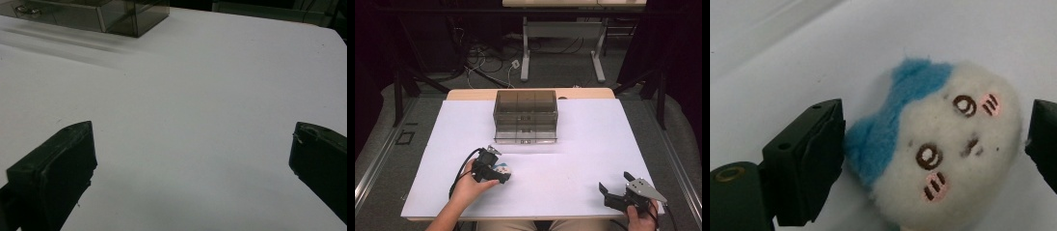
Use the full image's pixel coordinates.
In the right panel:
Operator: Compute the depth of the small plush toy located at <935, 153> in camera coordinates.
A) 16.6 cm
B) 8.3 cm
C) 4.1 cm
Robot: B
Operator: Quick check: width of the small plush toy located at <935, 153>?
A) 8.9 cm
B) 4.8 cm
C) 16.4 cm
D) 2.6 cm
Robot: B
